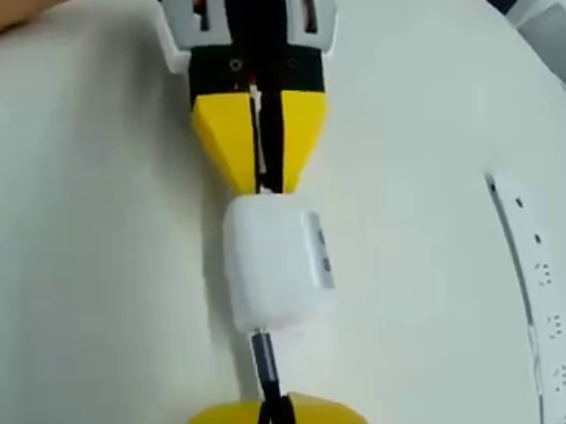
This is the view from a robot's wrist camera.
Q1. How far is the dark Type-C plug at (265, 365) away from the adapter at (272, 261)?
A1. Roughly 0.040 meters in a straight line.

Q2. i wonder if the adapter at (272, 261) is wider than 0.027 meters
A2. Yes

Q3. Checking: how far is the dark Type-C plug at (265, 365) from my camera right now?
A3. 0.119 meters or so.

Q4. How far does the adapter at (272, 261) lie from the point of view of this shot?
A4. Roughly 0.114 meters.

